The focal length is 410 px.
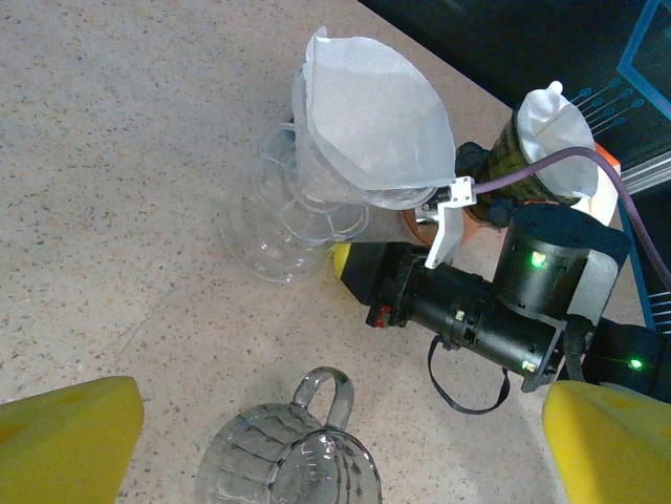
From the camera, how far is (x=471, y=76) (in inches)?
27.58

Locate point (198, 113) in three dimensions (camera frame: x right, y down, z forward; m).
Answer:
(-0.127, -0.128, 0.378)

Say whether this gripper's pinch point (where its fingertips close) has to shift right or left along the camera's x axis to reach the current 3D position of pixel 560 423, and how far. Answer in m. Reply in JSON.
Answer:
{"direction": "right", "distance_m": 0.047}

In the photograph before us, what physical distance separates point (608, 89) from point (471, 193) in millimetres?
580

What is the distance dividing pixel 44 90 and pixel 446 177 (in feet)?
1.015

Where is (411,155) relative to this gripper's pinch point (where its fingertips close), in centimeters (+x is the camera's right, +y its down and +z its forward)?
(3.9, -8.5, 12.6)

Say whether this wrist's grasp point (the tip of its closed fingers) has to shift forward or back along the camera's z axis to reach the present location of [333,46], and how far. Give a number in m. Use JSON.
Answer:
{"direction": "forward", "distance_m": 0.113}

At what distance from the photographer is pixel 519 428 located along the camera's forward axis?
0.468 metres

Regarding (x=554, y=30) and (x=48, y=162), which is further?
(x=554, y=30)

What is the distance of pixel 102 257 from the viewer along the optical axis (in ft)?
0.968

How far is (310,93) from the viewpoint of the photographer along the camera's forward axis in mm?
193

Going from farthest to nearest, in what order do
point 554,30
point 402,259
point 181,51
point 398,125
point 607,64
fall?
point 607,64 > point 554,30 > point 181,51 > point 402,259 > point 398,125

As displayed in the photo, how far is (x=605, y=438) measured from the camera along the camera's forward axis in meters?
0.073

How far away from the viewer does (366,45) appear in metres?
0.217

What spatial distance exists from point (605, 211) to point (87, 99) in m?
0.588

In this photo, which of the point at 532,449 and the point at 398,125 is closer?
the point at 398,125

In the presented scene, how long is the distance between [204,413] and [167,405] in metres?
0.027

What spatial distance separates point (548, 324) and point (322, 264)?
0.200 m

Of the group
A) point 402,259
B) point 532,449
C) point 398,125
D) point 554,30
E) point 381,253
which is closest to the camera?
point 398,125

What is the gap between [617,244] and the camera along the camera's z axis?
0.788 ft

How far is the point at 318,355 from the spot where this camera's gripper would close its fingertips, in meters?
0.276

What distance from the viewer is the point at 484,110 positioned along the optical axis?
669 millimetres

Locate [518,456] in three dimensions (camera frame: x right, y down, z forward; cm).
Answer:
(20.5, 22.9, 45.3)

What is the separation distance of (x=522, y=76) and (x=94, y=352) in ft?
2.412

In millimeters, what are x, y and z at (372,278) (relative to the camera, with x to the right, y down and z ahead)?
(32, 23, 349)

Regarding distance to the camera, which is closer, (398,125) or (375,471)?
(398,125)

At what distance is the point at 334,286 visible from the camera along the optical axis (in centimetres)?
39.6
